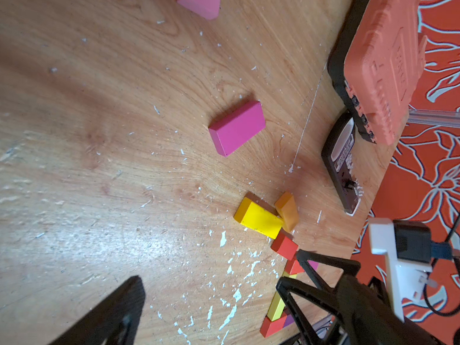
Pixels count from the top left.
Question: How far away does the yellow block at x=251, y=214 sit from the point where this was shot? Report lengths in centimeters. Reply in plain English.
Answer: Roughly 24.9 cm from the viewpoint.

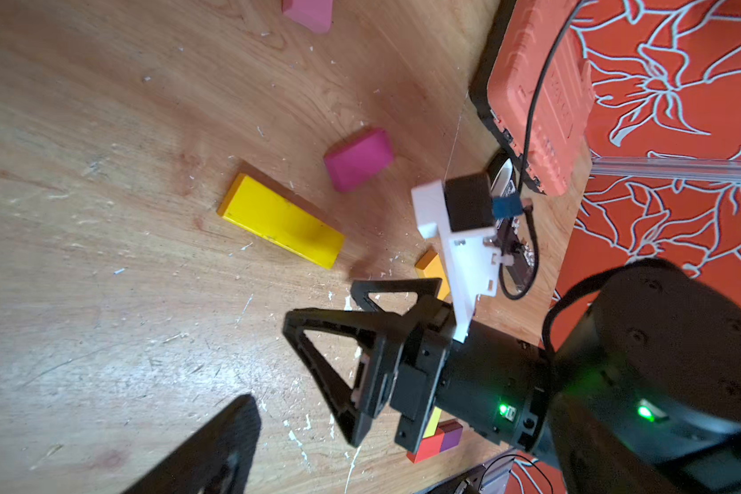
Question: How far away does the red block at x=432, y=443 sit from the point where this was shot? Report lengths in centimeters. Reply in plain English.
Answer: Roughly 42.2 cm from the viewpoint.

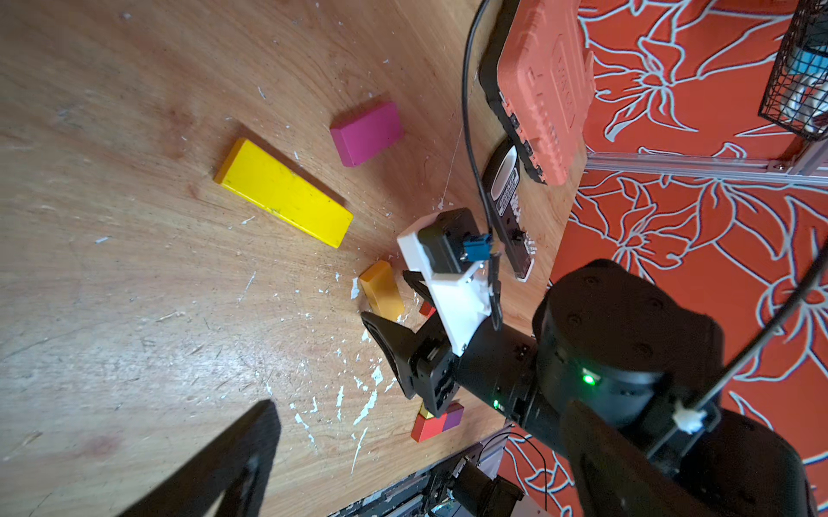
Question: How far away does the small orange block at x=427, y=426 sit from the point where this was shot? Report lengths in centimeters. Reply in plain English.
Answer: Roughly 40.5 cm from the viewpoint.

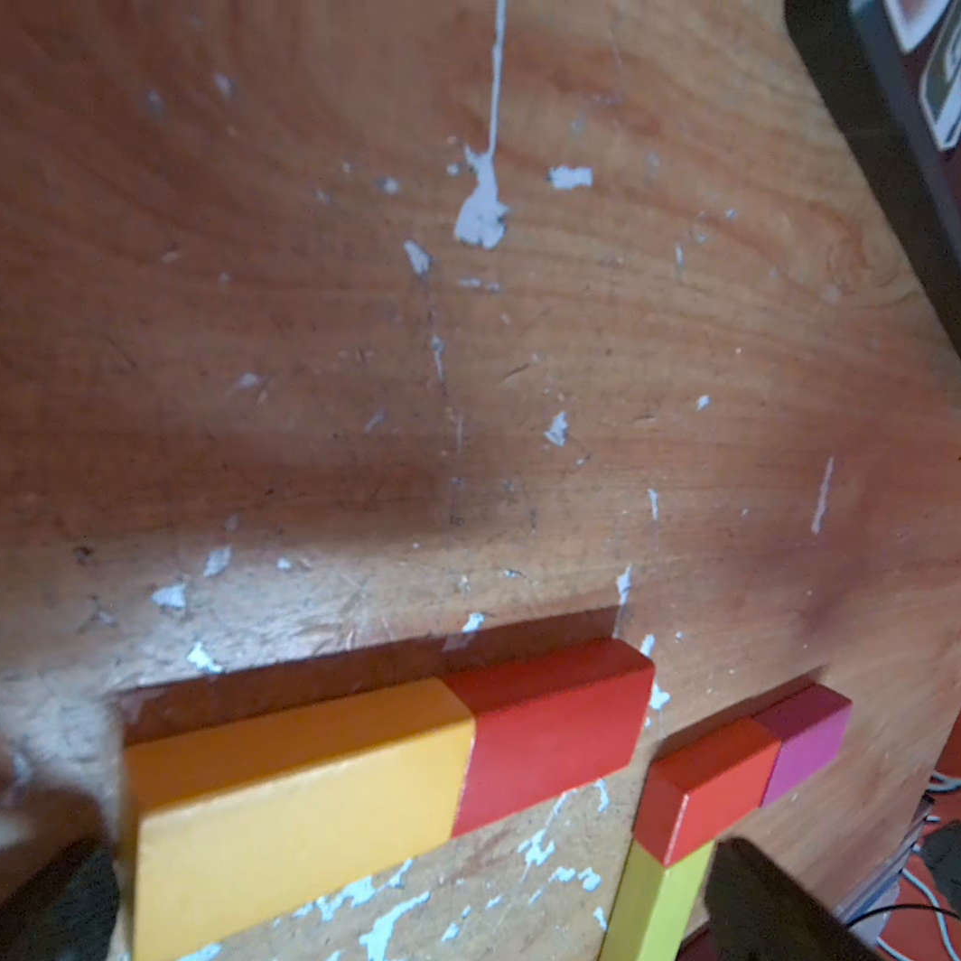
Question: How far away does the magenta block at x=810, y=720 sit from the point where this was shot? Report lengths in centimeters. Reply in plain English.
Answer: Roughly 23.7 cm from the viewpoint.

